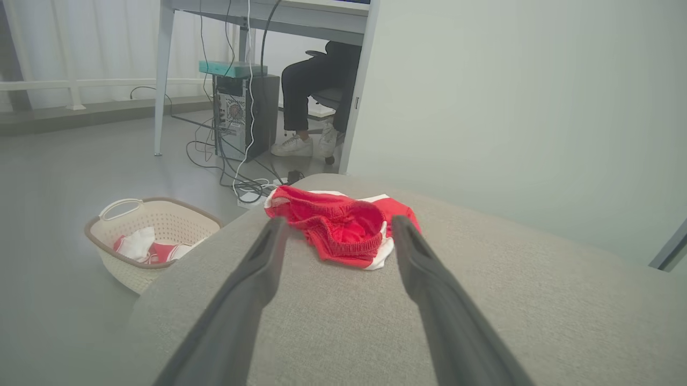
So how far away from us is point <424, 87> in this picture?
Roughly 0.797 meters from the viewpoint.
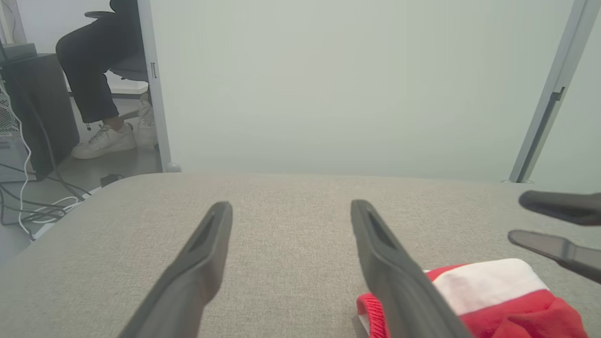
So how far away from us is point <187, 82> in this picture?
Roughly 0.775 meters from the viewpoint.
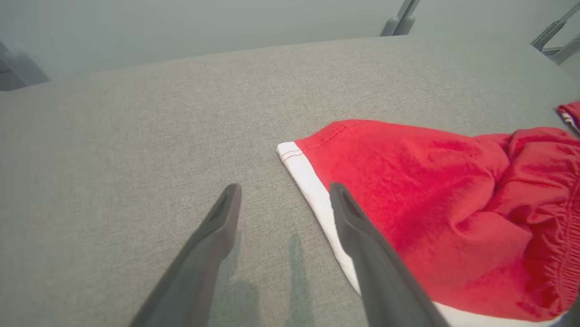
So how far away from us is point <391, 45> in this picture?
Roughly 0.365 meters from the viewpoint.
